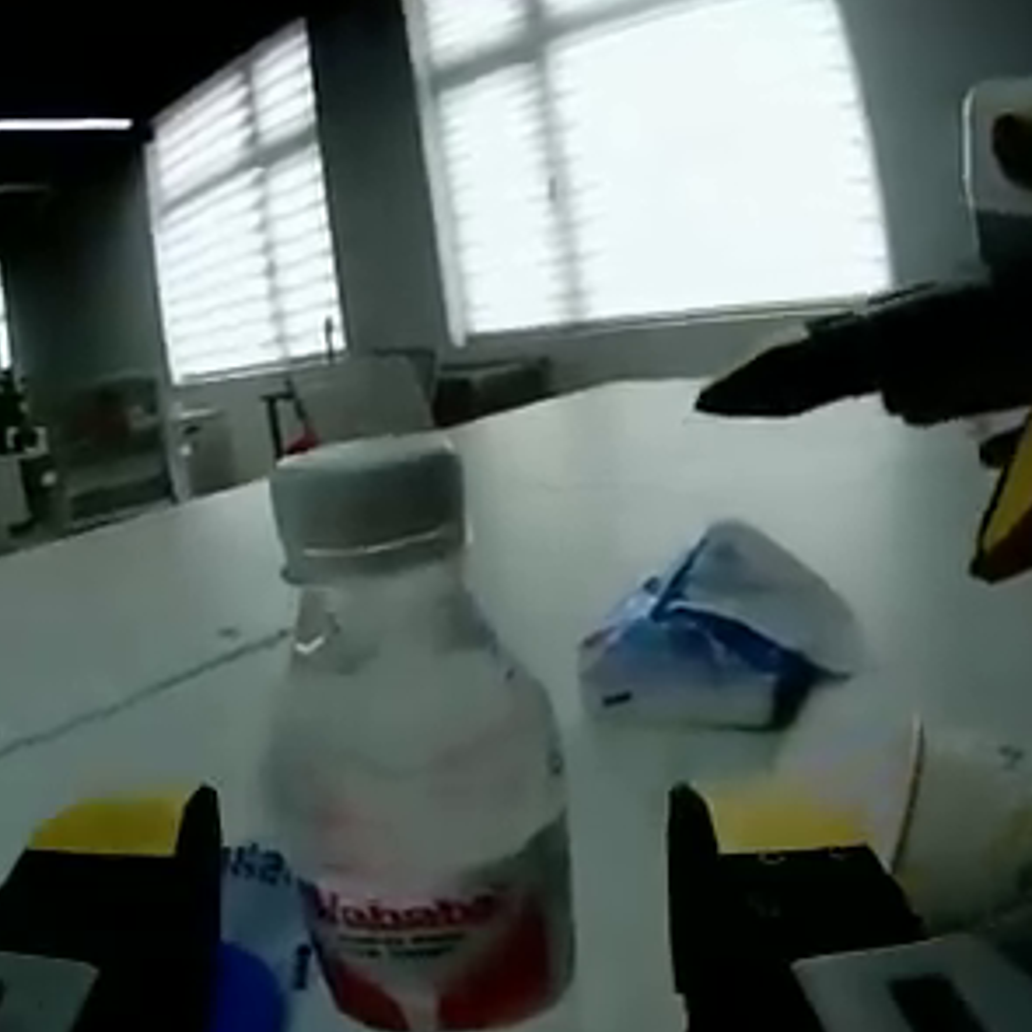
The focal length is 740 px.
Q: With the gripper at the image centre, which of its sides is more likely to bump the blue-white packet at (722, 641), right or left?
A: right
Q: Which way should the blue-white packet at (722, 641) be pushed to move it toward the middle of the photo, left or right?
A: left
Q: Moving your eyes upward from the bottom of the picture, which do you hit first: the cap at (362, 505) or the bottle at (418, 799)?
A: the bottle
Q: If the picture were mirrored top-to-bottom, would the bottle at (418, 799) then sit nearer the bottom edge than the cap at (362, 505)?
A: no
